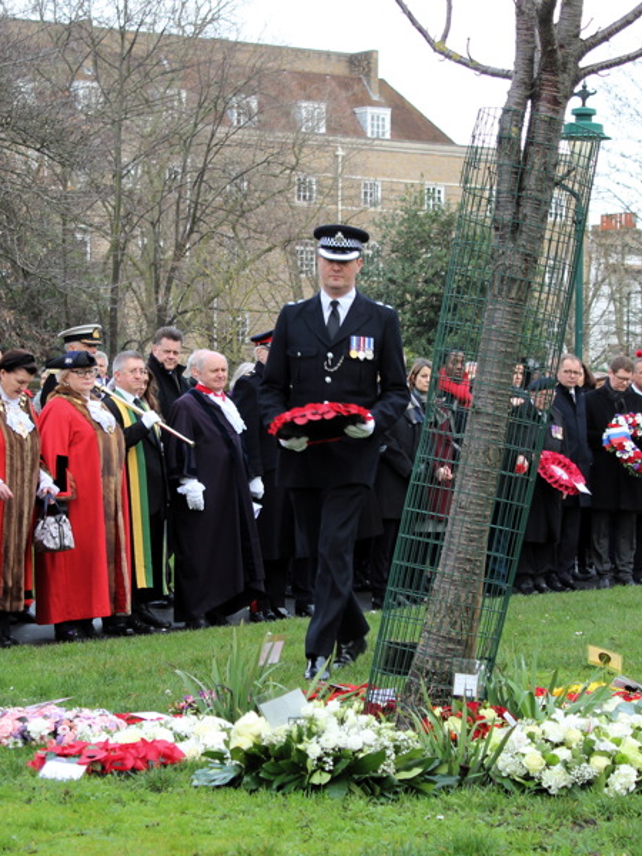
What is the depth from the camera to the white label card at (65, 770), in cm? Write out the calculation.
Edge pixels: (40, 768), (86, 772)
Real size parallel to the image plane ≈ 19.2 cm
Apparent size = √((86 - 40)² + (772 - 768)²) = 46 px
Focal length ≈ 1390 px
Distance from the camera = focal length · real size / apparent size = 1390 · 19.2 / 46 = 580.2 cm
